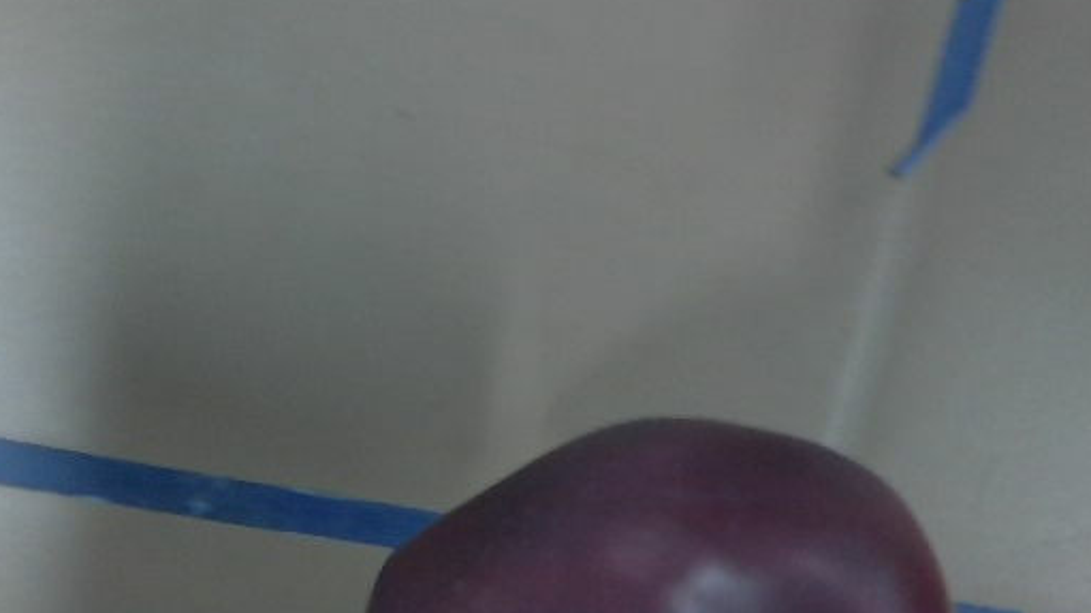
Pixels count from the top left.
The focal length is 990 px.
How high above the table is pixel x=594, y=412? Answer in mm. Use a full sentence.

Relative to the table, the height of pixel x=594, y=412 is 0 mm.

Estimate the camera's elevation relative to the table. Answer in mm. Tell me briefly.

The camera is 211 mm above the table.

